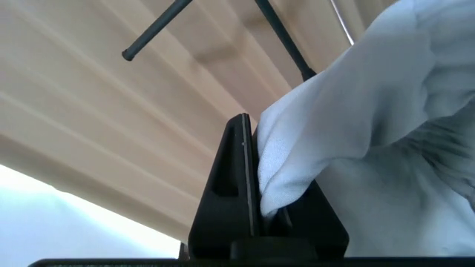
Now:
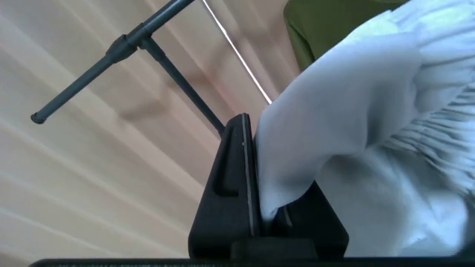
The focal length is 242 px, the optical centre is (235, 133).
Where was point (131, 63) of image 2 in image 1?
[207, 1]
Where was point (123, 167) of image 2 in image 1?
[193, 111]
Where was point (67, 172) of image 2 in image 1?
[144, 113]
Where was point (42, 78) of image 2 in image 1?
[124, 17]
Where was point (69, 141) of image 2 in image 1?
[146, 83]
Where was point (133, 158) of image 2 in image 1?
[203, 103]
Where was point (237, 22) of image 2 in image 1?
out of view
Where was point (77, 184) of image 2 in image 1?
[152, 125]
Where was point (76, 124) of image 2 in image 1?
[153, 66]
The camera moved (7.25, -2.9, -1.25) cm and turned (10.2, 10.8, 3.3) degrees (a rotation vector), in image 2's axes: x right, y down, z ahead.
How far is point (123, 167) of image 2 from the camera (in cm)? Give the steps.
Match in image 1: (193, 111)
Lens distortion: small
Without the rotation = (193, 111) rotated by (-10.2, -10.8, -3.3) degrees = (144, 158)
Disparity in x = 144 - 123 = 21 px
Pixels from centre = 144 - 235 = -91 px
Depth = (focal length × move right - pixels from centre × move ahead) / disparity = (242 × 7.25 - (-91) × (-1.25)) / 21 = (1754.5 - 113.75) / 21 = 1640.75 / 21 = 78.1 cm
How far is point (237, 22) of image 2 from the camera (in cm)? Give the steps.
Match in image 1: out of view, so can't triangulate
Depth ≈ 60.7 cm
